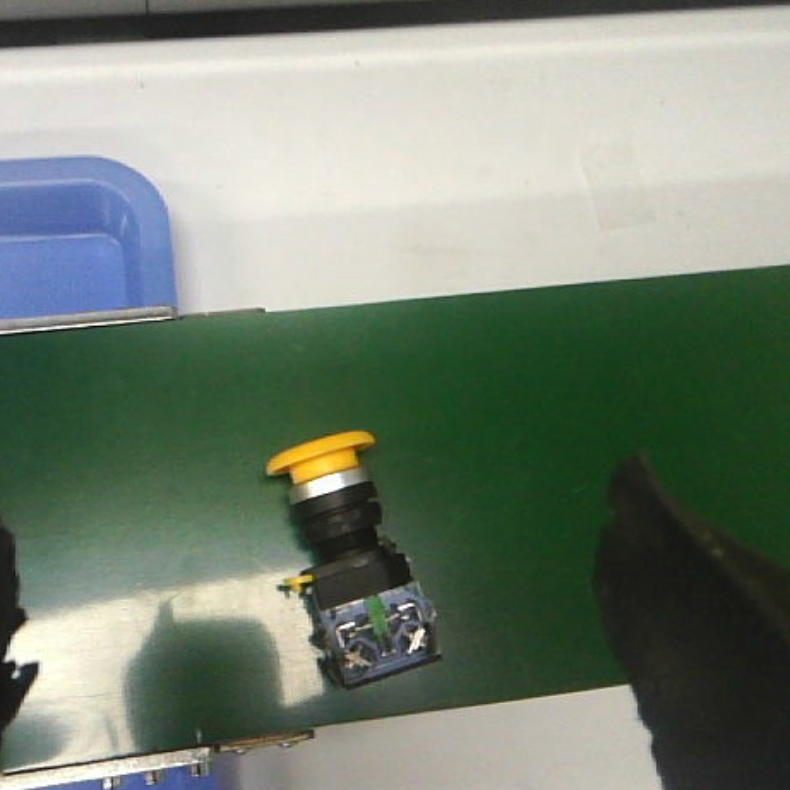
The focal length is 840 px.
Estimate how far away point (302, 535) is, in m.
0.29
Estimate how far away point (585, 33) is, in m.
0.44
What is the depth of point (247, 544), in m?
0.29
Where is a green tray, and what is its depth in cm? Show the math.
Pixel: (124, 441)
Edge pixels: (406, 302), (444, 707)
Size in pixels = √((444 - 406)² + (707 - 302)²) = 407 px
True size ≈ 14.4 cm
Depth = focal length · true size / size in pixels = 840 · 14.4 / 407 = 29.7 cm
